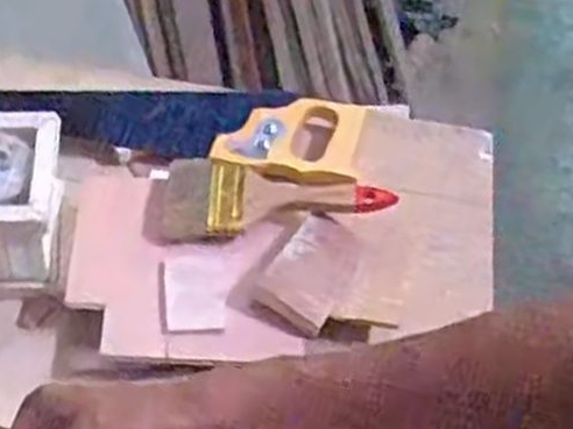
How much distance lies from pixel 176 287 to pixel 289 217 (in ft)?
0.395

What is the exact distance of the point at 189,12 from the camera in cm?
159.4

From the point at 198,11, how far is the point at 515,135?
2.916 feet

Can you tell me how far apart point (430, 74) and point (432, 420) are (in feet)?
5.711

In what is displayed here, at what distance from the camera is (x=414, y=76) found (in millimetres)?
2079

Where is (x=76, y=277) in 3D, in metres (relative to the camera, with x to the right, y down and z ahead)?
(-0.170, 0.051, 0.723)

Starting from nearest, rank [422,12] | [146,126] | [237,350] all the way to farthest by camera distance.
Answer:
[237,350] < [146,126] < [422,12]

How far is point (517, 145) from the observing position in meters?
2.105

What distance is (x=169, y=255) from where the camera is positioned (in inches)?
29.08

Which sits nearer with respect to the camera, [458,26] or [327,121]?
[327,121]

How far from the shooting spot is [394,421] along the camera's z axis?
0.428 meters

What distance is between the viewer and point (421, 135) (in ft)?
2.997

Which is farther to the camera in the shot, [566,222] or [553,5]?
[553,5]

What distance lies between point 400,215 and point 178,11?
88.7 cm

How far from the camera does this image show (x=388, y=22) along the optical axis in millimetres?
2003

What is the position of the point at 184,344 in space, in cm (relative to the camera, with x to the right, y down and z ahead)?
(-7.9, 10.0, 69.4)

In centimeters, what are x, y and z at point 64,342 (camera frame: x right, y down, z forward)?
(-17.4, 10.1, 70.4)

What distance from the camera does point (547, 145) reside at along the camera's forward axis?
2.131m

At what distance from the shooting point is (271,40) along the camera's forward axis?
1.710 metres

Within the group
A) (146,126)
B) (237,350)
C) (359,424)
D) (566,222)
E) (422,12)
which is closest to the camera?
(359,424)

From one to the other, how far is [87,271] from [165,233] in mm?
72

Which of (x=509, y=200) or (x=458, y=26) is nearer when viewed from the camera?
(x=509, y=200)

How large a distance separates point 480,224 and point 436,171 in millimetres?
67
